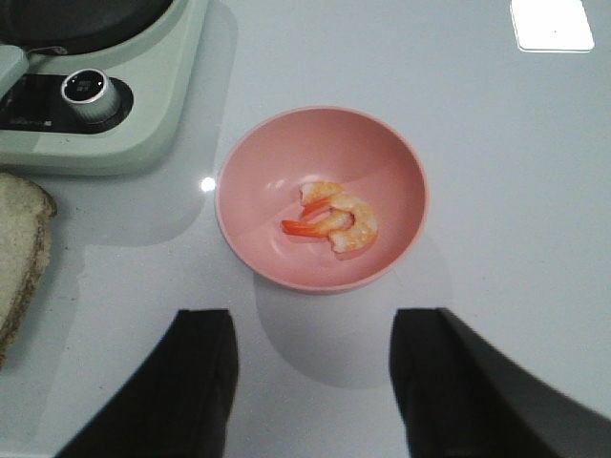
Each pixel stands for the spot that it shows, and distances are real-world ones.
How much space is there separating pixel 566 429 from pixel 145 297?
1.013 feet

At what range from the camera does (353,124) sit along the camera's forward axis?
1.084 ft

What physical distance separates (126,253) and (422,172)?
221mm

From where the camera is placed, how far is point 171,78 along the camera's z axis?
346 mm

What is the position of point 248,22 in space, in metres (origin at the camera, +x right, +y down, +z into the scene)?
(-0.051, -0.187, 0.452)

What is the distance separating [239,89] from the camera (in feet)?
1.363

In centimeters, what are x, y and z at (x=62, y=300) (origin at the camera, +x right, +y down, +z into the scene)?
(-17.1, 5.9, 33.7)

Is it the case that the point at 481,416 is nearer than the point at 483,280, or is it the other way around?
the point at 481,416

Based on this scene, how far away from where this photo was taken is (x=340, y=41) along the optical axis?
1.430 feet

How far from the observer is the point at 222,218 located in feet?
0.922

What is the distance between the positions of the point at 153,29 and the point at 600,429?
1.234 feet

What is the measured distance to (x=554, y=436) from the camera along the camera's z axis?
65 mm

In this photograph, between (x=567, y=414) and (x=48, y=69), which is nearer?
(x=567, y=414)

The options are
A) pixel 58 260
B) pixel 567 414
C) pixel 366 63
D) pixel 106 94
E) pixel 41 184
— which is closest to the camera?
pixel 567 414

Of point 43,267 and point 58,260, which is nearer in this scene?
point 43,267

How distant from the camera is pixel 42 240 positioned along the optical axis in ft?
1.048

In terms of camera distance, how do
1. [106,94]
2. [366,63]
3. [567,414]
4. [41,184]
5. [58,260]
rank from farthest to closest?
[366,63] → [41,184] → [58,260] → [106,94] → [567,414]

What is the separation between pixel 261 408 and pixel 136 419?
0.242m

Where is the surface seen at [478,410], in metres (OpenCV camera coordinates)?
(0.029, 0.032, 0.079)

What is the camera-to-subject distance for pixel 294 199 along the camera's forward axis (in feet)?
1.123

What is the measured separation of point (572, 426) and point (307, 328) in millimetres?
260

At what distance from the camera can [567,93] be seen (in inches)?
15.59

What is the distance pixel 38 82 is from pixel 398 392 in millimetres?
352
